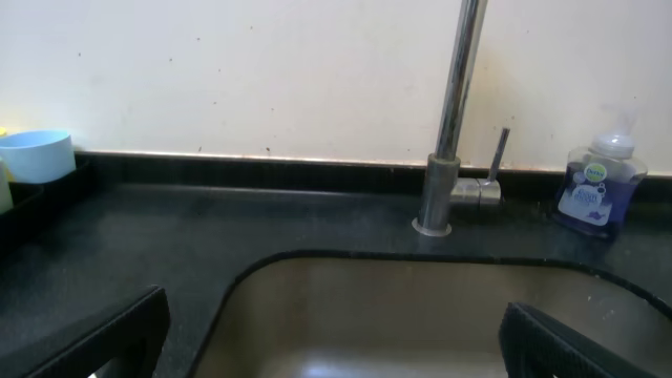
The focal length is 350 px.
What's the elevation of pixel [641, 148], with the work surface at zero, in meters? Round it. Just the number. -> 0.08
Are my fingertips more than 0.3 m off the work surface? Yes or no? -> No
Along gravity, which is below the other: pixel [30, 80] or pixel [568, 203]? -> pixel [568, 203]
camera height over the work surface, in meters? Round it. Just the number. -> 0.25
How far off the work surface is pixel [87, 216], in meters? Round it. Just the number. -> 0.00
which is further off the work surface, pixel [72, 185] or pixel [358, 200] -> pixel [72, 185]
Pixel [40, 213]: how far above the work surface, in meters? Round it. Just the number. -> 0.02
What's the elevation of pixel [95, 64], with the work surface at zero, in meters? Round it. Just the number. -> 0.17
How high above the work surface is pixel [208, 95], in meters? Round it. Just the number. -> 0.13
